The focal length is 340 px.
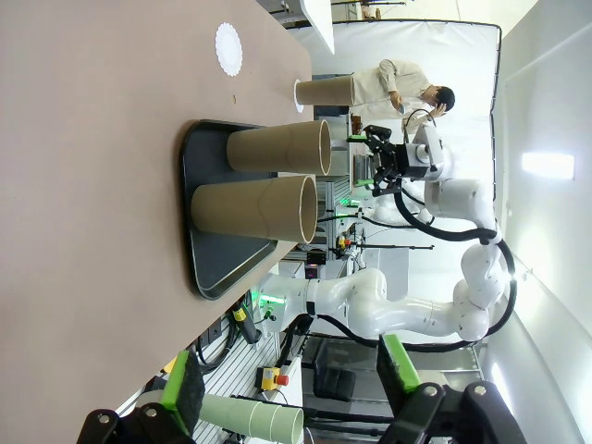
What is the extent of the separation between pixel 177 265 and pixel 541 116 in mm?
3397

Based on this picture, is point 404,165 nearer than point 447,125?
Yes

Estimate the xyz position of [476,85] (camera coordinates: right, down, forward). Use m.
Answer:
(1.819, -1.402, 2.722)

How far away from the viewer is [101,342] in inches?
11.29

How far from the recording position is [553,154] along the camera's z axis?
2254 millimetres

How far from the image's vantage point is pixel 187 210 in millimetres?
426

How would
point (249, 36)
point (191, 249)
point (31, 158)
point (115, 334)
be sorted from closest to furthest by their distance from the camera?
point (31, 158), point (115, 334), point (191, 249), point (249, 36)

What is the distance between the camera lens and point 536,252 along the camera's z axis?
100.01 inches

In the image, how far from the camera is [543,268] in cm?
238.6

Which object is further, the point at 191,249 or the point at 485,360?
the point at 485,360

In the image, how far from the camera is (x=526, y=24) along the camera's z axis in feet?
7.821

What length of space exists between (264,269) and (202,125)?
1.165 ft

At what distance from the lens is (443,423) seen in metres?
0.090

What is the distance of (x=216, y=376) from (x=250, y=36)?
0.827m

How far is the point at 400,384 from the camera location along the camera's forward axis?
0.350 feet

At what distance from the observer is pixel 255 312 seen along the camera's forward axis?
0.959 meters

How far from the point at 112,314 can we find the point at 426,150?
0.632 meters

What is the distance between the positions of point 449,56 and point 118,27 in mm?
3280

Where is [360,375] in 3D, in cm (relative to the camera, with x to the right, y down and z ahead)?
(67.8, 141.6, 301.0)

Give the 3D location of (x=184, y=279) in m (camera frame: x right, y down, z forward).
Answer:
(-0.145, 0.069, 0.441)

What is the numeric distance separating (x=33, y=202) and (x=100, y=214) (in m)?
0.080

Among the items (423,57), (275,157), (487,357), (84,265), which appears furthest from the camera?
(487,357)

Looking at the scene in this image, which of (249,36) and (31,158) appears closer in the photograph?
(31,158)
